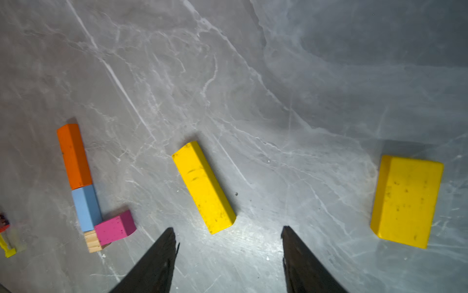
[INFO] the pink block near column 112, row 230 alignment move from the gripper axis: Left 6 in, down 4 in
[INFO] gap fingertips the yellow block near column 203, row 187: 3 in
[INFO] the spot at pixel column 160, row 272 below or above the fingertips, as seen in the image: Below
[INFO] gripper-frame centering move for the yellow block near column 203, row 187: Left 1 in, down 1 in
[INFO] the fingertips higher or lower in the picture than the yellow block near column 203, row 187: Lower
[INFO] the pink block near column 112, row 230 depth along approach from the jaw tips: 3 in
